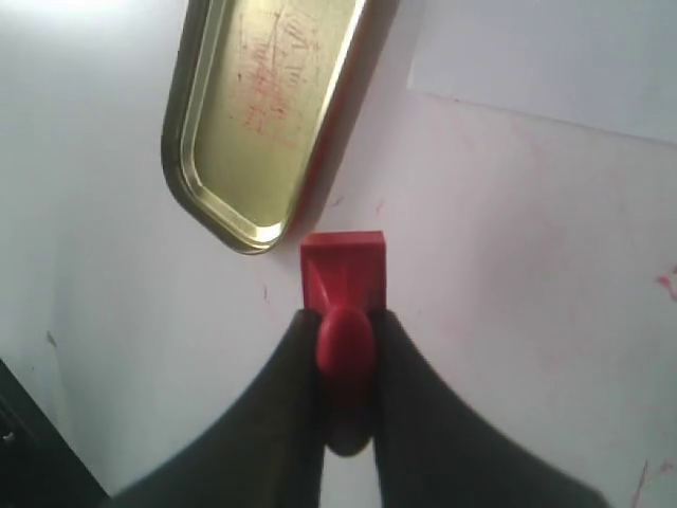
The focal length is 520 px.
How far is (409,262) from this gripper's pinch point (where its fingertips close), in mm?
64

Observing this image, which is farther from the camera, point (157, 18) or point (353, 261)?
point (157, 18)

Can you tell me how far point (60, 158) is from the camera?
0.326 m

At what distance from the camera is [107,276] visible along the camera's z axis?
306 mm

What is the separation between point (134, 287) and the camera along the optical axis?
0.287 meters

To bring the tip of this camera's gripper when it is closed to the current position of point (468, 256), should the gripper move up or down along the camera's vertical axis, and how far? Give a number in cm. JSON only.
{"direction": "up", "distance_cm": 2.3}

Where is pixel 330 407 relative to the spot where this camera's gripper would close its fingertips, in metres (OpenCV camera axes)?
(-0.001, 0.003, -0.018)

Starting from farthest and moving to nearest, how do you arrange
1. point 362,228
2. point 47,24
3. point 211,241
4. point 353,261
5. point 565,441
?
point 47,24 → point 211,241 → point 362,228 → point 565,441 → point 353,261

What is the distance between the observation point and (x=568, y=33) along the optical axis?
139 millimetres

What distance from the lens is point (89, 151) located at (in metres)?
0.301

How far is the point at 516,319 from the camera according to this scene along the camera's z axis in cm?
15.5

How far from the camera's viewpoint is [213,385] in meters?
0.252

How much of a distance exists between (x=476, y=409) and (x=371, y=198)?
0.077 meters

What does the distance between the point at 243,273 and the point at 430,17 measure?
0.128 m

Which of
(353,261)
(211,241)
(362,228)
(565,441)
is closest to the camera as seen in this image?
(353,261)

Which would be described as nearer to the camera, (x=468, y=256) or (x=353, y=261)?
(x=353, y=261)

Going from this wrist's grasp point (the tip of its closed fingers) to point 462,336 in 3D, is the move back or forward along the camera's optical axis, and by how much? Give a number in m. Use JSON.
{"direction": "forward", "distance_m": 0.046}

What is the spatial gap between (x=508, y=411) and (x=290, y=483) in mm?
99

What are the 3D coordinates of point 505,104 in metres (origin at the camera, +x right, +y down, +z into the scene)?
(0.048, -0.036, 0.151)

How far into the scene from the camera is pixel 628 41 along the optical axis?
0.131 metres

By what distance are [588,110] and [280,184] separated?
0.369 feet

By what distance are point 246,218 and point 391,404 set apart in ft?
0.494

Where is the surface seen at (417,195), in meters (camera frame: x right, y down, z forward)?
(0.026, -0.011, 0.171)

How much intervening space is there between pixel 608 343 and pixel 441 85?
8.8cm

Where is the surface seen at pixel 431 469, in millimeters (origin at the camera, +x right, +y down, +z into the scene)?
(11, 28, 62)

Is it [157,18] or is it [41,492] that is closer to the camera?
[157,18]

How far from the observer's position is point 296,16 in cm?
19.3
